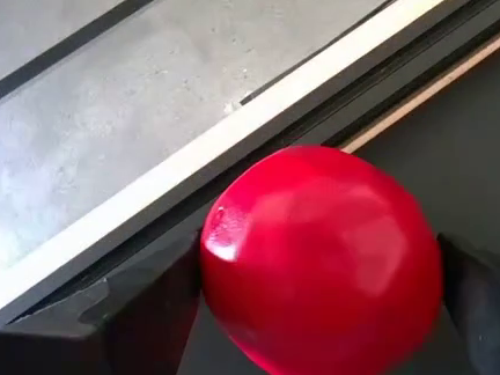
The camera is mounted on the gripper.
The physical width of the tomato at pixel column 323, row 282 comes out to 2.3 inches.
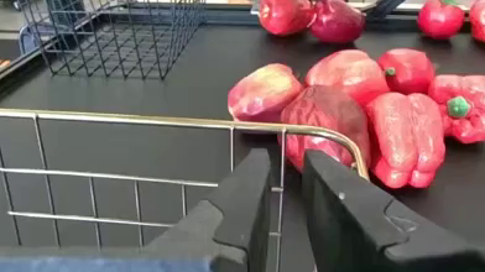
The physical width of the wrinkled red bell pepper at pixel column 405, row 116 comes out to 2.1 inches.
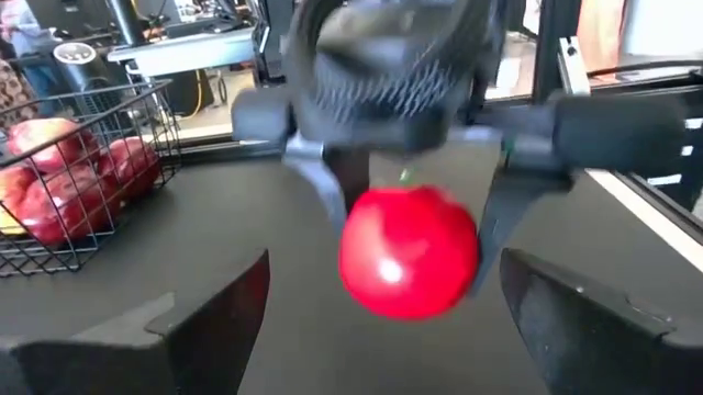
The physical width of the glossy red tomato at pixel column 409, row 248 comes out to 2.4 inches.
